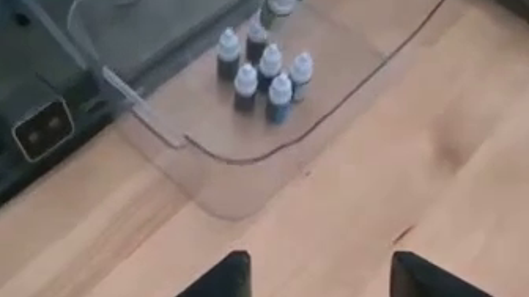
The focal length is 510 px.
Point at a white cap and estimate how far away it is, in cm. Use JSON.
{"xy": [281, 91], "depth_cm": 40.2}
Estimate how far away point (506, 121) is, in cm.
45.4
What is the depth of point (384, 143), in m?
0.43
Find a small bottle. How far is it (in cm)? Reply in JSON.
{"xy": [227, 49], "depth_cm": 41.0}
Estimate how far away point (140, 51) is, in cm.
45.1
